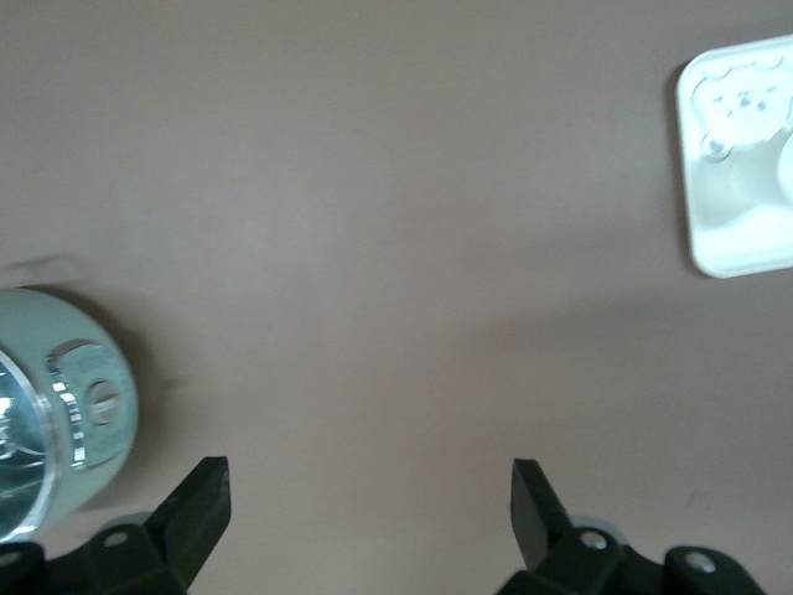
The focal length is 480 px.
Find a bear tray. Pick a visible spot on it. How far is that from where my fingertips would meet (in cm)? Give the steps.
Where the fingertips would meet: at (370, 484), depth ≈ 16.4 cm
Bear tray: at (744, 163), depth ≈ 48.1 cm
Ahead = object depth - fingertip depth = 48.1 - 16.4 = 31.7 cm
Right of the fingertips ≈ 35.8 cm
Down from the fingertips ≈ -20.4 cm
Distance = sqrt(ahead^2 + right^2 + down^2) = sqrt(31.7^2 + 35.8^2 + (-20.4)^2) = 52.0 cm
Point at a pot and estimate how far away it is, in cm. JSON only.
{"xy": [62, 410], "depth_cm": 41.2}
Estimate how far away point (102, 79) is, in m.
0.493
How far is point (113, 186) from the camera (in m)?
0.506
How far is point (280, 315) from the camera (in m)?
0.519
